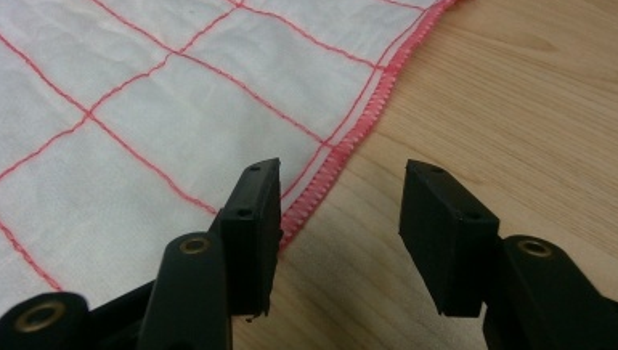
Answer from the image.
**Under 7 inches from the camera, the spot at (491, 154)?
Options: Yes | No**
Yes

**So how far is the spot at (491, 154) from the spot at (116, 129)?
Options: 3.2 inches | 19.6 inches | 5.9 inches | 10.7 inches**
5.9 inches

**What's the distance to the spot at (342, 228) from the camera position?
Options: 2.2 inches | 10.5 inches | 4.8 inches | 1.0 inches**
4.8 inches

